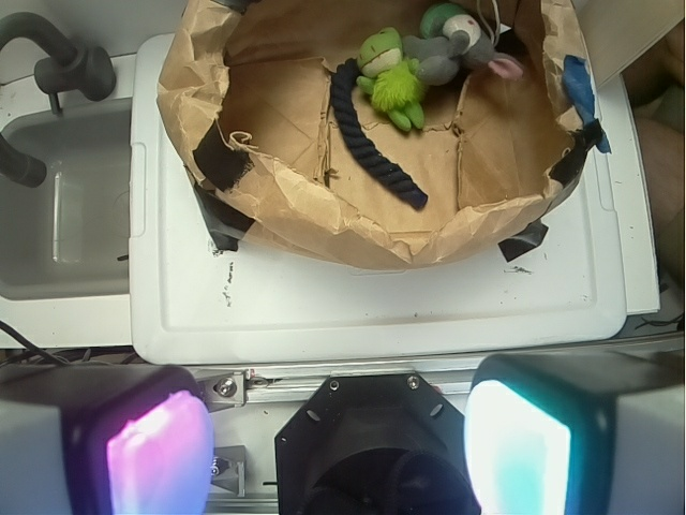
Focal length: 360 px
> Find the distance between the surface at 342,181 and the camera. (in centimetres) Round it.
About 29 centimetres from the camera.
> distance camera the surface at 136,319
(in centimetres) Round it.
Roughly 29 centimetres from the viewpoint.
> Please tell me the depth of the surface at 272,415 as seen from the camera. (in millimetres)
294 millimetres, roughly.
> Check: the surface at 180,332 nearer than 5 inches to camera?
No
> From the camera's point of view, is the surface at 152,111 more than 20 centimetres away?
Yes
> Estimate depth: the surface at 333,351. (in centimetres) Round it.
Depth: 28 centimetres.
